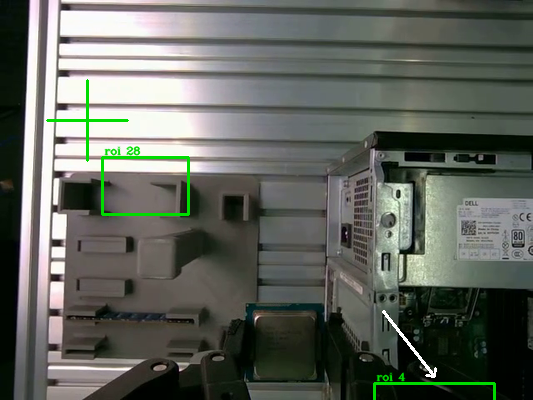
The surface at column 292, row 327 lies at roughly 0.152 meters from the camera.
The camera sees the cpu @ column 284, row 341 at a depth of 0.153 meters.
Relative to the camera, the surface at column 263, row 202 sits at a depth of 0.382 meters.
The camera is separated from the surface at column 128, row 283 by 0.367 meters.
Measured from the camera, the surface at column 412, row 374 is 0.104 meters away.
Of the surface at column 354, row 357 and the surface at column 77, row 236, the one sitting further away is the surface at column 77, row 236.
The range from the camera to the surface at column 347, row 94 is 0.386 meters.
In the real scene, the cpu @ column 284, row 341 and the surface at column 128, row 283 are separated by 0.270 meters, point to point.
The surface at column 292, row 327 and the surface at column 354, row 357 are 0.045 meters apart.
